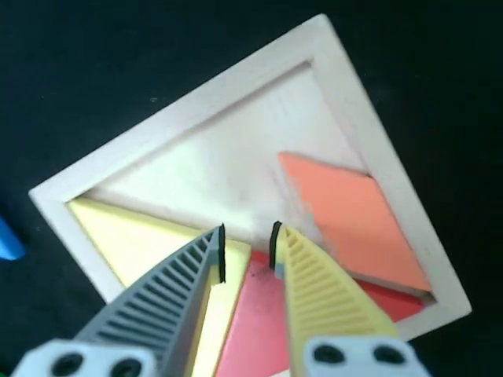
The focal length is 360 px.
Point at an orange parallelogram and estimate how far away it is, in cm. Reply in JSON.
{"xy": [346, 221], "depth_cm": 13.2}
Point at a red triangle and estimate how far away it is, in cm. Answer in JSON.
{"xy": [251, 330], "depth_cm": 13.9}
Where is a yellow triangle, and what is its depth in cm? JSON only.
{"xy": [149, 243], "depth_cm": 13.5}
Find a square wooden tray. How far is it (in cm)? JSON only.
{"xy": [384, 165], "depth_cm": 12.7}
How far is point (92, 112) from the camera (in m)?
0.132
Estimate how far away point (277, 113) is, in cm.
12.5
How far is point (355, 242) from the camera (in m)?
0.133
